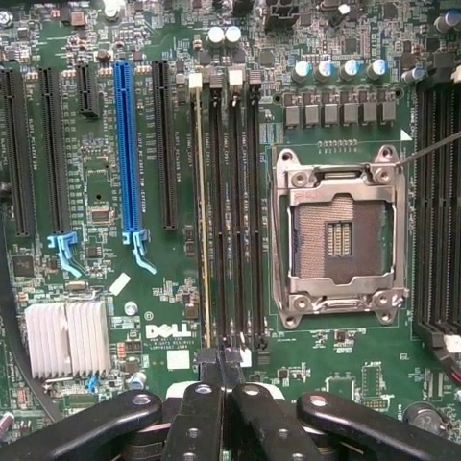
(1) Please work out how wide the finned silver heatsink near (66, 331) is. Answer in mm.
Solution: I'd estimate 45 millimeters.
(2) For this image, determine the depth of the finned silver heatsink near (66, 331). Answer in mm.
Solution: Its depth is about 217 millimeters.
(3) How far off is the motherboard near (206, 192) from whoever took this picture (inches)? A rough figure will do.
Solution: That's 8 inches.
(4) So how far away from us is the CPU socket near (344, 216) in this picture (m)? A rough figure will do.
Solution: Maybe 0.21 meters.
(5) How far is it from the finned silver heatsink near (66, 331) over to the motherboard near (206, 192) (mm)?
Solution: Straight line: 113 millimeters.
